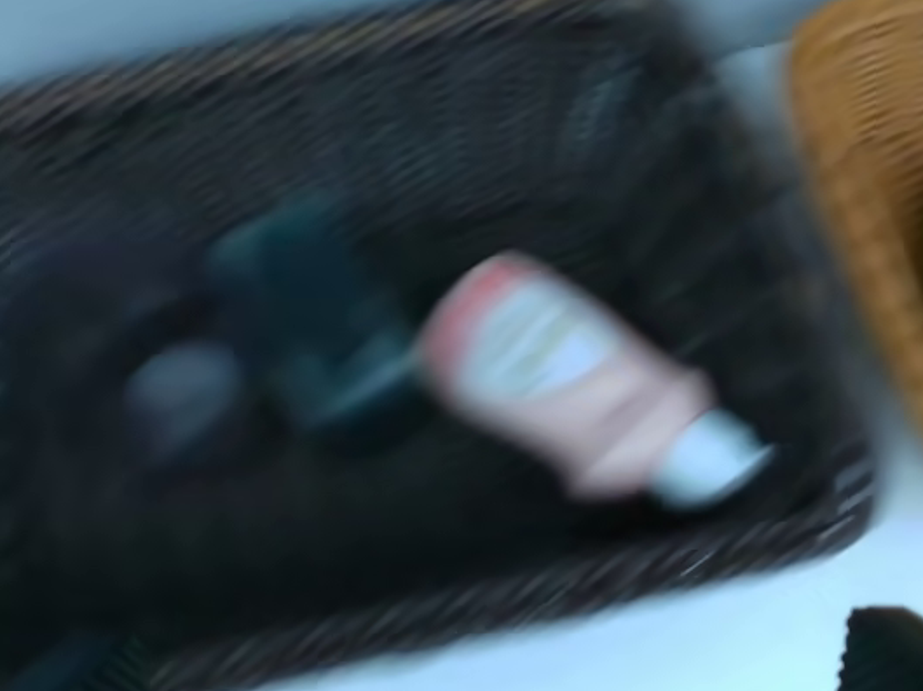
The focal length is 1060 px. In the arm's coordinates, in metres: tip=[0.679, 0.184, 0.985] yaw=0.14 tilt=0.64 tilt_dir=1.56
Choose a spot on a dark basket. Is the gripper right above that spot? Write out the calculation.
Dark basket: at (477, 592)
Where the gripper would land: (410, 642)
Gap right in the image: about 0.017 m
Gap up in the image: about 0.013 m
Image right, in the arm's axes = (cos(yaw), sin(yaw)) = (cos(0.14), sin(0.14)) = (0.990, 0.140)
Image up, in the arm's axes = (-sin(yaw), cos(yaw)) = (-0.140, 0.990)
Move = gap right * image right + gap up * image up = 0.017 * (0.990, 0.140) + 0.013 * (-0.140, 0.990) = (0.015, 0.015) m
Goal = tip + move = (0.679, 0.184) + (0.015, 0.015) = (0.694, 0.199) m
Distance to move = sqrt(0.015^2 + 0.015^2) = 0.021 m
Lined up (within 0.02 m)? 0.021 >= 0.02, so no
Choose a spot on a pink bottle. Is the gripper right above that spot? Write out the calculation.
Pink bottle: at (571, 383)
Where the gripper would land: (410, 642)
Gap right in the image: about 0.053 m
Gap up in the image: about 0.079 m
Image right, in the arm's axes = (cos(yaw), sin(yaw)) = (cos(0.14), sin(0.14)) = (0.990, 0.140)
Image up, in the arm's axes = (-sin(yaw), cos(yaw)) = (-0.140, 0.990)
Move = gap right * image right + gap up * image up = 0.053 * (0.990, 0.140) + 0.079 * (-0.140, 0.990) = (0.041, 0.086) m
Goal = tip + move = (0.679, 0.184) + (0.041, 0.086) = (0.720, 0.270) m
Distance to move = sqrt(0.041^2 + 0.086^2) = 0.095 m
Lined up (within 0.02 m)? 0.095 >= 0.02, so no
